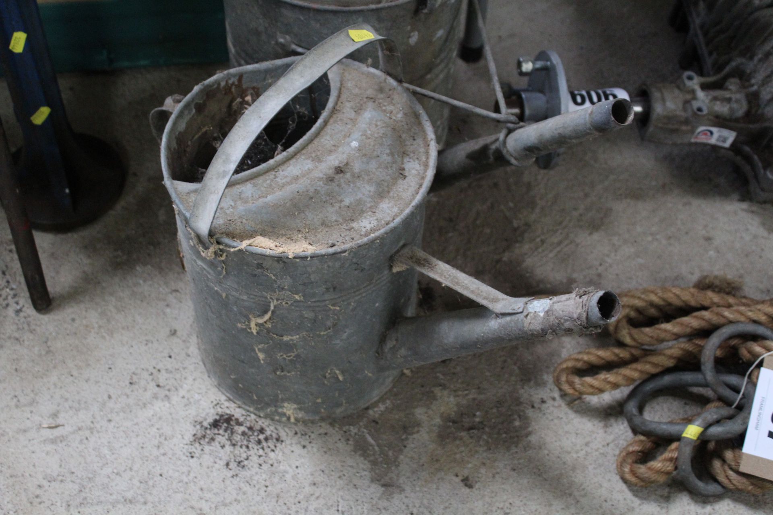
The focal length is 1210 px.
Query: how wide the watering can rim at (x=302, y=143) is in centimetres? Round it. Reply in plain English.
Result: Around 24 cm, I'd say.
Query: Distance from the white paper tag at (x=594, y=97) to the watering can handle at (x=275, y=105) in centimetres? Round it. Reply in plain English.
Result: It's about 55 cm.
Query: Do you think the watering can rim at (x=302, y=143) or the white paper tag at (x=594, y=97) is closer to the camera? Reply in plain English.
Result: The nearer one is the watering can rim.
